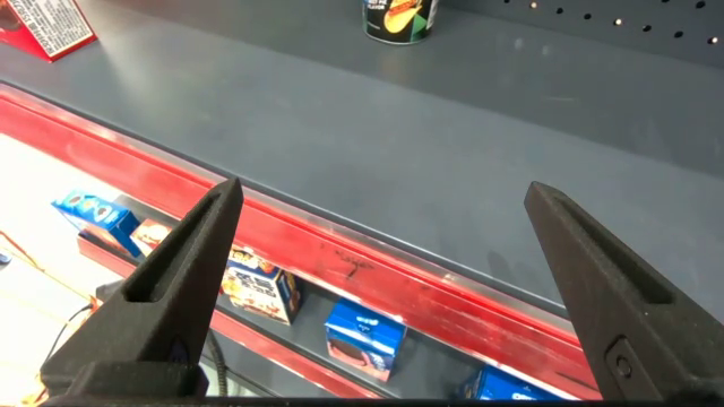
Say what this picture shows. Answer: A gripper's two dark fingers reach over a grey store-style shelf with a red front edge, with a can at the back and small boxes on a lower level.
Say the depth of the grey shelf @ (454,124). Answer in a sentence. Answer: The grey shelf @ (454,124) lies at roughly 10.1 inches from the camera.
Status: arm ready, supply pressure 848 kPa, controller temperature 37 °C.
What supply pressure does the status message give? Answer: 848 kPa
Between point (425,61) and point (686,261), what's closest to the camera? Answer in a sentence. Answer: Between point (425,61) and point (686,261), the one closer to the camera is point (686,261).
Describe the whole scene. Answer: The view looks down on a grey shelf with a red front edge, mostly empty apart from a can near the back and part of a red box in the corner. Below it, a lower level holds several small boxes, some of them blue. Two dark gripper fingers stand open on either side of the view.
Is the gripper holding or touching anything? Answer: No, the gripper is open and holds nothing.
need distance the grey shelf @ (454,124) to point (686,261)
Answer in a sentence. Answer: In the real scene, the grey shelf @ (454,124) and point (686,261) are separated by 5.9 inches, point to point.
